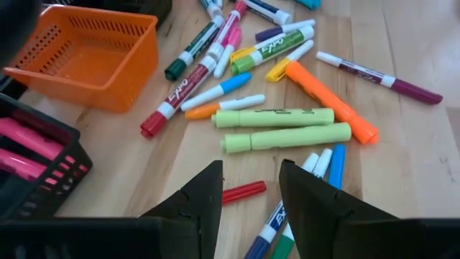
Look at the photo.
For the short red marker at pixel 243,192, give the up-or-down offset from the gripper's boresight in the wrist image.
Down by 62 millimeters

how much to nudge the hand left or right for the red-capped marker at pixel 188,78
Left by 59 millimeters

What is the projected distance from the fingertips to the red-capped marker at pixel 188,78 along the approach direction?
Approx. 172 millimeters

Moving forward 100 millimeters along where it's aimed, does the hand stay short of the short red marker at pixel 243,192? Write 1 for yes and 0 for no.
0

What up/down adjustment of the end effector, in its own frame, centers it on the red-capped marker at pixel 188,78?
Up by 22 millimeters

